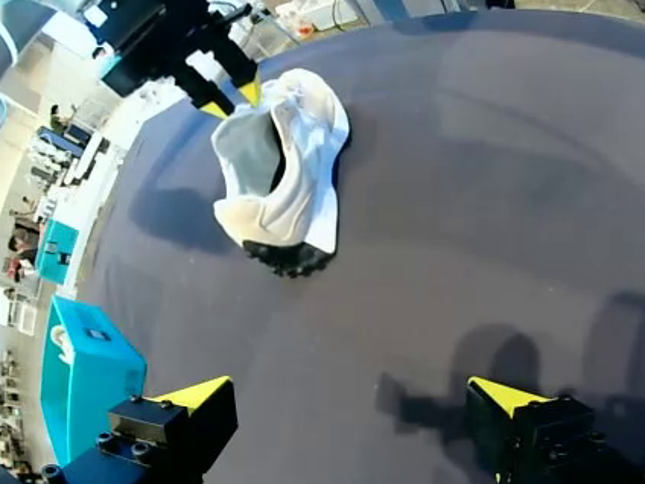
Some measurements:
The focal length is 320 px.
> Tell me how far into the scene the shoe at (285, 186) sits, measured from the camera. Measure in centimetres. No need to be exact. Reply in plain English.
Depth: 30 centimeters.
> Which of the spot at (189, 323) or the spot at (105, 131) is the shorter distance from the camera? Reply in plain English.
The spot at (189, 323) sits closer.
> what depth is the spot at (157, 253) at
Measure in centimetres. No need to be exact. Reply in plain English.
The spot at (157, 253) sits about 55 centimeters away.
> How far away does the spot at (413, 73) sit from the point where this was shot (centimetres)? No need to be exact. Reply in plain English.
The depth is 37 centimeters.
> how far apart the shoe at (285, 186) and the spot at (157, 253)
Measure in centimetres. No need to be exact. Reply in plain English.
It comes to 38 centimeters.
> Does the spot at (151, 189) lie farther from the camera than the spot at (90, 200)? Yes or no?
no
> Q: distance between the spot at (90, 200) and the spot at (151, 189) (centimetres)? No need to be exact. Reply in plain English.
About 103 centimeters, straight-line.
